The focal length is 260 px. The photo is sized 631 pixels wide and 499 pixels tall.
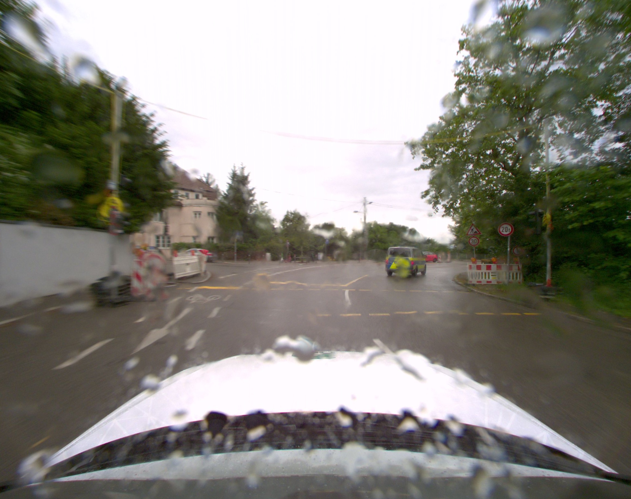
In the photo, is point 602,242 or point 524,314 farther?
point 602,242

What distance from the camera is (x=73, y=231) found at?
8.52 meters

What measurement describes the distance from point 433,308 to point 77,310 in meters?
9.20

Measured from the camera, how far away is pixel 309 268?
70.0 ft

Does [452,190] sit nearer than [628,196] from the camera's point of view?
No

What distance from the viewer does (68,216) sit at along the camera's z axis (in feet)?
26.7

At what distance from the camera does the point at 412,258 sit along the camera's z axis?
53.7ft

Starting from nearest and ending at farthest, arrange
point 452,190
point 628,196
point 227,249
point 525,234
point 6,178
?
point 6,178
point 628,196
point 525,234
point 452,190
point 227,249

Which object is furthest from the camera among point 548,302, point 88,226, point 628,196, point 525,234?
point 525,234

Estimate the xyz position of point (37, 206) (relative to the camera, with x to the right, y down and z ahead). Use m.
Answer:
(-8.01, -1.21, 7.42)

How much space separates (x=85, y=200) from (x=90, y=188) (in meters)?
0.47

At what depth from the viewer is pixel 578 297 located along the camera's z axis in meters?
8.27

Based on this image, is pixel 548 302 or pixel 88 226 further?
pixel 88 226

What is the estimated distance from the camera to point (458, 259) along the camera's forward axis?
49.1 metres

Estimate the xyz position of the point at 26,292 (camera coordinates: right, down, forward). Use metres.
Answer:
(-7.74, 1.12, 6.86)

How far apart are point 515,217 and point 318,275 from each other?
10149 mm

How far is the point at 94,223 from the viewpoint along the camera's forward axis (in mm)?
9318

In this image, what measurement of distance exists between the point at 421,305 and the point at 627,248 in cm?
621

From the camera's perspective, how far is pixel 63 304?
6.79 m

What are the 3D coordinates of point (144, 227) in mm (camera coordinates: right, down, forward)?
(-7988, -997, 12120)

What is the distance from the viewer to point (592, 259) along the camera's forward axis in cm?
906

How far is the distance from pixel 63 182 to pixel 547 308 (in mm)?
15001

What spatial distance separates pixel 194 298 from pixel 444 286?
448 inches
